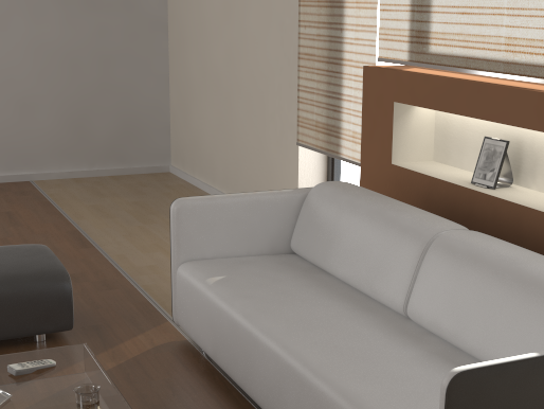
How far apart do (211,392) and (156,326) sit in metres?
0.84

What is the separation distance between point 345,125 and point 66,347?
2462 millimetres

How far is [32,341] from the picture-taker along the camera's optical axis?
4.33m

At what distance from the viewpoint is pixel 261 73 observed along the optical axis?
6.48 meters

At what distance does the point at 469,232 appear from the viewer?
11.4 ft

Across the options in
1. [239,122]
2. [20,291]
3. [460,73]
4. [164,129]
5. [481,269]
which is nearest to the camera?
[481,269]

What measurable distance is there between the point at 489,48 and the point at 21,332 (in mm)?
2401

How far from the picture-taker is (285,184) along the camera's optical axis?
626cm

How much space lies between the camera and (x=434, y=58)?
14.7 ft

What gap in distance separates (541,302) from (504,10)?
1573 millimetres

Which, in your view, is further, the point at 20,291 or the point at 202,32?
the point at 202,32

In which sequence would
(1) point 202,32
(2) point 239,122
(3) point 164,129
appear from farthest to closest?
(3) point 164,129 → (1) point 202,32 → (2) point 239,122

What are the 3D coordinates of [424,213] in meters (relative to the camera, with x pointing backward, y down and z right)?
(-3.77, 0.04, 0.62)

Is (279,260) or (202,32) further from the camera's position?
(202,32)

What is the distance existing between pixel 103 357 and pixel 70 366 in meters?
0.89

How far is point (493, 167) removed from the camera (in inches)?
163

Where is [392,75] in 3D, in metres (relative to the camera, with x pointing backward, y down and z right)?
(-4.70, -0.64, 0.60)

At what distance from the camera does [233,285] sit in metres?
3.88

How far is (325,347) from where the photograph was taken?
3192 mm

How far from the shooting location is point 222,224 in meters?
4.31

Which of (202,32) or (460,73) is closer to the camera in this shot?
(460,73)

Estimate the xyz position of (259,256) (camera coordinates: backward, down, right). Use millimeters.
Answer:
(-4368, 244, -55)

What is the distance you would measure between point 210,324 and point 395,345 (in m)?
0.93
